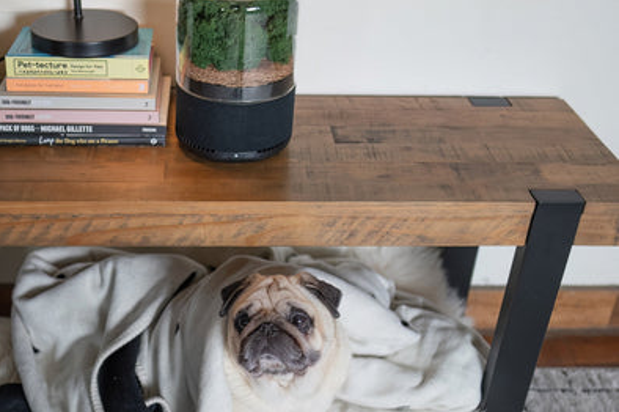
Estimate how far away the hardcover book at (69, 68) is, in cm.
134.7
